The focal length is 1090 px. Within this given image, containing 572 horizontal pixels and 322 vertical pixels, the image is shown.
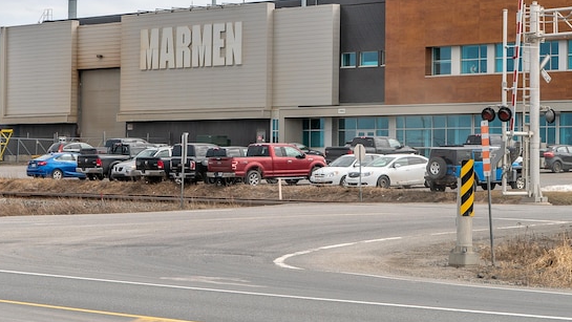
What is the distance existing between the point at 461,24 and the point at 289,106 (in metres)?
14.2

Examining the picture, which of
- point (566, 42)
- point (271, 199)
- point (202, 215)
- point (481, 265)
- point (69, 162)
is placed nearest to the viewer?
point (481, 265)

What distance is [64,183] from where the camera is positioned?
163ft

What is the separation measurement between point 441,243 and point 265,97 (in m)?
55.6

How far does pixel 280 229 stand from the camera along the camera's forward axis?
25.2m

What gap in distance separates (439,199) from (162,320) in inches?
1070

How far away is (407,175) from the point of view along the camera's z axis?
43.4 m

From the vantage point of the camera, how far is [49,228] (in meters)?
25.4

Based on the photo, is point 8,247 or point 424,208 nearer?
point 8,247

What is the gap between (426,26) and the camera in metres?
70.1

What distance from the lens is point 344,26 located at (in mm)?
75108

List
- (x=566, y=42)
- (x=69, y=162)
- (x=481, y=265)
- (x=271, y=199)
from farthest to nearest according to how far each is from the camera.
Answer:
1. (x=566, y=42)
2. (x=69, y=162)
3. (x=271, y=199)
4. (x=481, y=265)

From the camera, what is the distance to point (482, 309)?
12.4m

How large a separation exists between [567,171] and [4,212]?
106ft

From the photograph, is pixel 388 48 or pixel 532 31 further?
pixel 388 48

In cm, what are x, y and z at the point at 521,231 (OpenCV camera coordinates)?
(521, 156, 2418)

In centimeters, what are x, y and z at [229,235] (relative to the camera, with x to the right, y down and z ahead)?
(-122, 161, 2356)

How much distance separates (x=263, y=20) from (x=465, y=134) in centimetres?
1761

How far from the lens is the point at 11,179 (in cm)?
5230

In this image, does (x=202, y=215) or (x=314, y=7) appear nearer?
(x=202, y=215)

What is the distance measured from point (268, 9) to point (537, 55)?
4402cm

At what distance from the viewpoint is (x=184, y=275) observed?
1597 cm

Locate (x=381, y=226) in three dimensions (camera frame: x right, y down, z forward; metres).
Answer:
(2.31, 1.57, 26.41)
